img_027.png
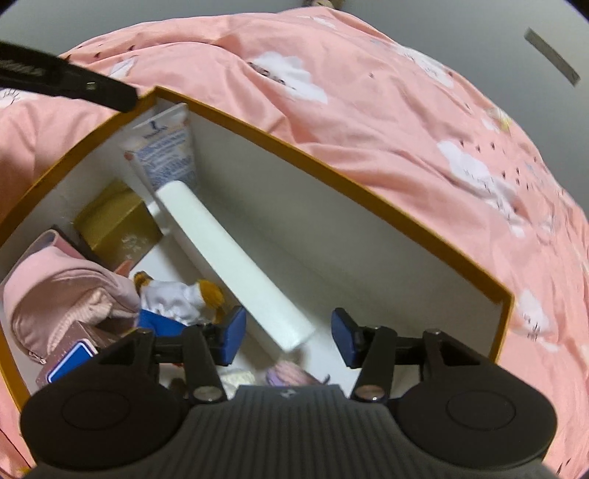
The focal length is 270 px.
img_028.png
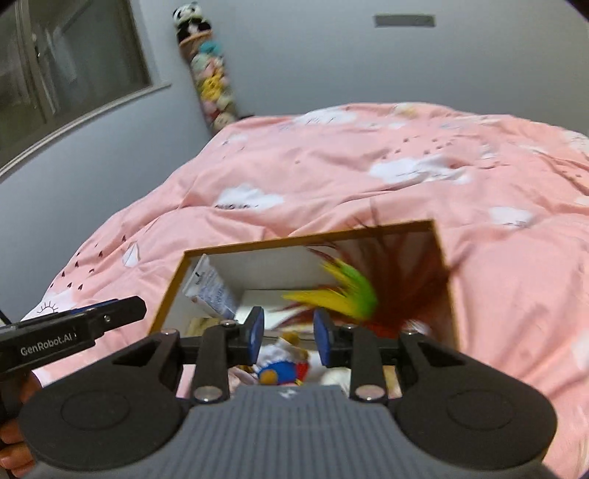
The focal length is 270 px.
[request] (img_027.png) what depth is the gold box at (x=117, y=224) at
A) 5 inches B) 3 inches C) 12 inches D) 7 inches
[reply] D
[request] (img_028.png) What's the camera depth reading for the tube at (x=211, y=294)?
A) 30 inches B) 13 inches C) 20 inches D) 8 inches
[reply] B
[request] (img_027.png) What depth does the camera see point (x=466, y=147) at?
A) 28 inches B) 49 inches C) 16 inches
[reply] C
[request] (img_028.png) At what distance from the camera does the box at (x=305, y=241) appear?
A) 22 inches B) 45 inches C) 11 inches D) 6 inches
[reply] C
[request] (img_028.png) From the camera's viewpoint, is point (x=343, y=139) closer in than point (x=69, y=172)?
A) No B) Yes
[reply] B
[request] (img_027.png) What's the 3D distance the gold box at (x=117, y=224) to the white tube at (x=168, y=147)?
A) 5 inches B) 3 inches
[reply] B
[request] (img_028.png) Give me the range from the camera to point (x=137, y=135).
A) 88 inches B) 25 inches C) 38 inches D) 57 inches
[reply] D
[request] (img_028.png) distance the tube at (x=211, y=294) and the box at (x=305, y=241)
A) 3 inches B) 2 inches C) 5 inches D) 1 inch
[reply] C
